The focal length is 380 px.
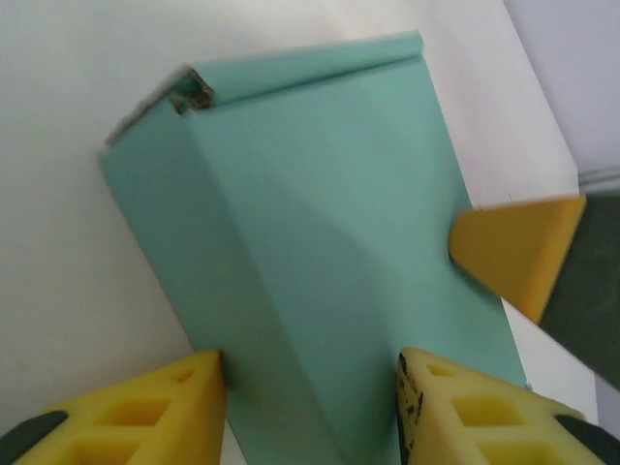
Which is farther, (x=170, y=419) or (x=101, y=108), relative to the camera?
(x=101, y=108)

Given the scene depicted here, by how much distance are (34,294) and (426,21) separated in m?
0.263

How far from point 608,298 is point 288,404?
0.080 meters

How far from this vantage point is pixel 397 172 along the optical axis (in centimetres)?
10.6

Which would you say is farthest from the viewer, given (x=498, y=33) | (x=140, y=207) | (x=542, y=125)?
(x=542, y=125)

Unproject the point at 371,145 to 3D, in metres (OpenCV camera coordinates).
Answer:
(0.017, -0.023, 0.100)

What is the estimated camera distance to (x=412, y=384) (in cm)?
7.8

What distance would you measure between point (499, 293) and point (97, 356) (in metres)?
0.106

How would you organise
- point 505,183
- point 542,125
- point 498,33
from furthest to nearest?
point 542,125, point 498,33, point 505,183

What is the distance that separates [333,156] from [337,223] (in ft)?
0.052

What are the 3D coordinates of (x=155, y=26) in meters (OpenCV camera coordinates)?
(-0.042, -0.057, 0.104)

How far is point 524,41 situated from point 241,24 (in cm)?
43.3

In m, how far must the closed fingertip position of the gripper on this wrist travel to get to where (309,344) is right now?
0.019

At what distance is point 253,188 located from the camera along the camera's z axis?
72mm

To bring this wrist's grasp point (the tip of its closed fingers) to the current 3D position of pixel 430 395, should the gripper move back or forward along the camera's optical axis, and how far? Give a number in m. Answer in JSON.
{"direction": "back", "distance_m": 0.024}

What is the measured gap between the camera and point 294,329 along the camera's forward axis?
75mm

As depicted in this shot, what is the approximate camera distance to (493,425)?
0.071m

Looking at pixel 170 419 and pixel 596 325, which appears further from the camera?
pixel 596 325

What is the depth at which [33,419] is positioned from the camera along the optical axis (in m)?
0.064

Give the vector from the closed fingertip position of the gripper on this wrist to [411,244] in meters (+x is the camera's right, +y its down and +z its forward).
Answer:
(0.027, -0.031, 0.013)

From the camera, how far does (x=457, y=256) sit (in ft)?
0.395

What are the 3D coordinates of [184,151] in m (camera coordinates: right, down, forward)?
(-0.022, -0.015, 0.068)

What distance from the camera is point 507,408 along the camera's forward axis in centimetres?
6.8

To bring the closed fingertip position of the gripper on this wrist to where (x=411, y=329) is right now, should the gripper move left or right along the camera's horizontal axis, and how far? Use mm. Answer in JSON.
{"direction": "right", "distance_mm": 26}

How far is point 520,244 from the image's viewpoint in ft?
0.338

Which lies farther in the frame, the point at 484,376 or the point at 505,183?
the point at 505,183

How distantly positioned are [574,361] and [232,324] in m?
0.479
